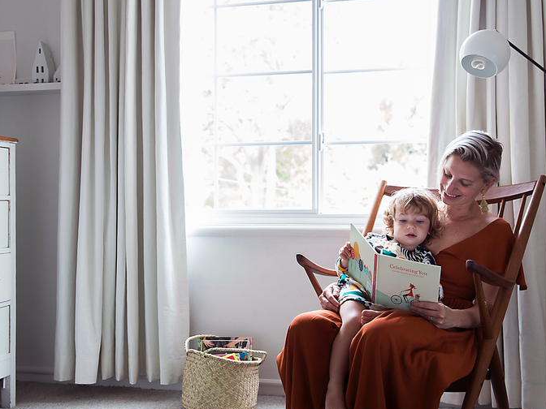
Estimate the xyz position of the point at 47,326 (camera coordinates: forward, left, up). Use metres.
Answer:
(2.98, 1.13, -0.61)

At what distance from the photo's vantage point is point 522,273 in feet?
6.86

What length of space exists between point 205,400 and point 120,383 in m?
0.64

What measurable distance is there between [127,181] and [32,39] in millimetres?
953

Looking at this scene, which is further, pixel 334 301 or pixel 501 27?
pixel 501 27

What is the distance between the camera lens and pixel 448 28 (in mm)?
2539

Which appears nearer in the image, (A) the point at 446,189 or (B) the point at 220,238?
(A) the point at 446,189

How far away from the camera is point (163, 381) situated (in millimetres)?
2666

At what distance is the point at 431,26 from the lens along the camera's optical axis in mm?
2772

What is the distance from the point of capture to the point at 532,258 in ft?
7.91

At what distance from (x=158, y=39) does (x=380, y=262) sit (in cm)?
150

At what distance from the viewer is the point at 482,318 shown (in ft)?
5.95

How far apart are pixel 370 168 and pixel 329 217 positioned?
293 millimetres

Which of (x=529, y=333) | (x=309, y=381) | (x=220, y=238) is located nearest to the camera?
(x=309, y=381)

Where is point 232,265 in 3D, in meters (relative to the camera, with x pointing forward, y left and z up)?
(2.80, 0.19, -0.28)

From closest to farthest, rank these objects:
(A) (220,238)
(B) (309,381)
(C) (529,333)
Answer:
(B) (309,381), (C) (529,333), (A) (220,238)

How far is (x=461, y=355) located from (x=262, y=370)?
118 centimetres

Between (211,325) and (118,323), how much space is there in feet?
1.41

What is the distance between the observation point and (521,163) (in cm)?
241

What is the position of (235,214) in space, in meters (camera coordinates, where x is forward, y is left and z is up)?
(2.90, 0.18, -0.05)

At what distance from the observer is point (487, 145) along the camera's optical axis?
2.08m

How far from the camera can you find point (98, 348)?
8.88ft
